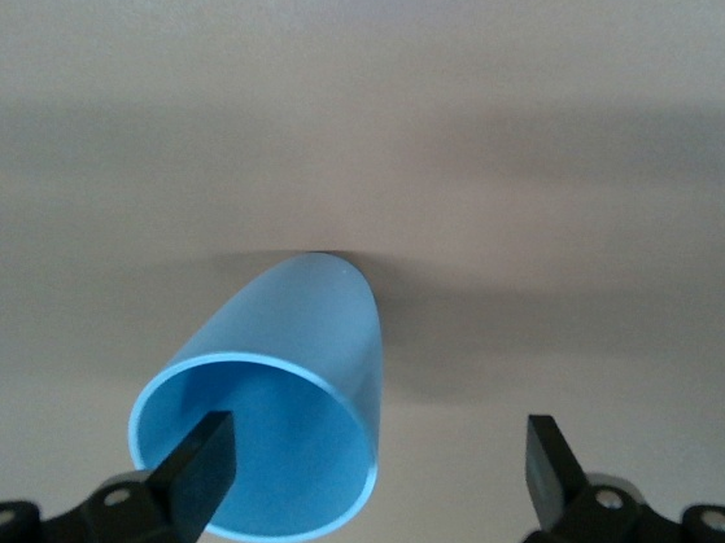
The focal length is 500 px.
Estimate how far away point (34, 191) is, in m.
0.23
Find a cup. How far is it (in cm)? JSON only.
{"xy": [287, 358], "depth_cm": 14.5}
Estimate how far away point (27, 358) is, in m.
0.27
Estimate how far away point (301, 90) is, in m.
0.21
